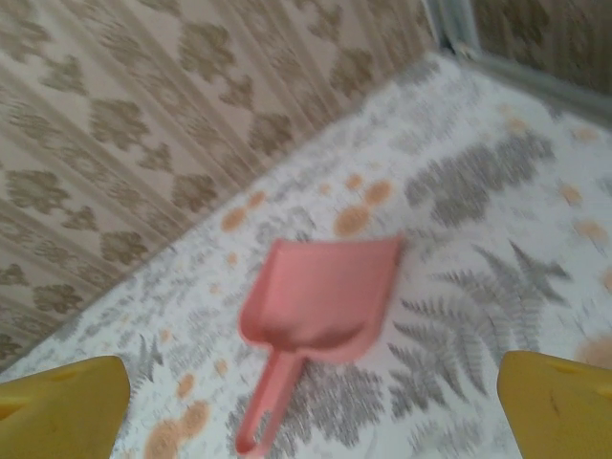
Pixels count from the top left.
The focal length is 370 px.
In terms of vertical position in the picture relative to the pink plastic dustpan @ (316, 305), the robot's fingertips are further down.
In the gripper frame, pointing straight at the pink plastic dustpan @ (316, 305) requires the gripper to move down.
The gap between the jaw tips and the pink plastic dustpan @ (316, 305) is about 26 centimetres.
